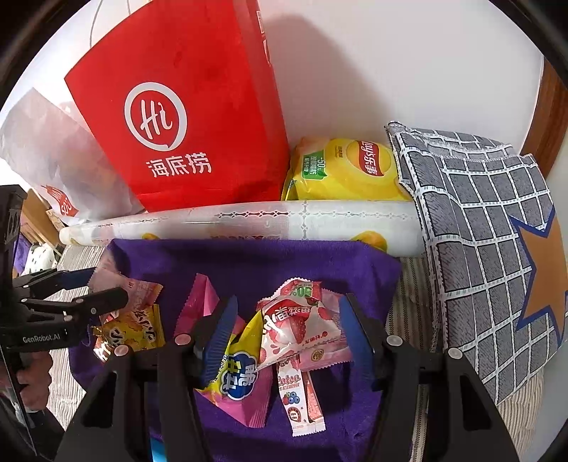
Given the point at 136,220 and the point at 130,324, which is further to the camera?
the point at 136,220

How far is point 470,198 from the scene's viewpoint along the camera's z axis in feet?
0.570

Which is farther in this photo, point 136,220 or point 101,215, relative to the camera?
point 101,215

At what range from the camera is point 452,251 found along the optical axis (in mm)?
130

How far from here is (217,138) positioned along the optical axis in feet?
0.595

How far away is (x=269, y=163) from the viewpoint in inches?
8.23

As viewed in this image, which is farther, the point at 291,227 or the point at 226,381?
the point at 291,227

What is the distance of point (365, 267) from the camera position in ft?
0.590

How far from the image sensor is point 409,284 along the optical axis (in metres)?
0.200

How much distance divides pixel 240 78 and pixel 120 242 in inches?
9.90

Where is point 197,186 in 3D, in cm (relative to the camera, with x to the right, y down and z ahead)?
(-10.7, -6.4, 23.8)

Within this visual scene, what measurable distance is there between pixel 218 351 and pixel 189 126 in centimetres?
19.0

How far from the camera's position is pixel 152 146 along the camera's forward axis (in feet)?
0.631

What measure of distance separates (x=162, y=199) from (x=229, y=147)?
0.147 m

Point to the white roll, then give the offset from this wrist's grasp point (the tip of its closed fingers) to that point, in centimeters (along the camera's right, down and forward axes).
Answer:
[249, 222], offset (-3.9, -5.4, 7.7)

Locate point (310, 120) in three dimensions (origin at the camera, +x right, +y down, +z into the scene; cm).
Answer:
(3.1, -16.6, 26.9)

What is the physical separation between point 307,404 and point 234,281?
139 millimetres

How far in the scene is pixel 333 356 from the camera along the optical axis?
146mm
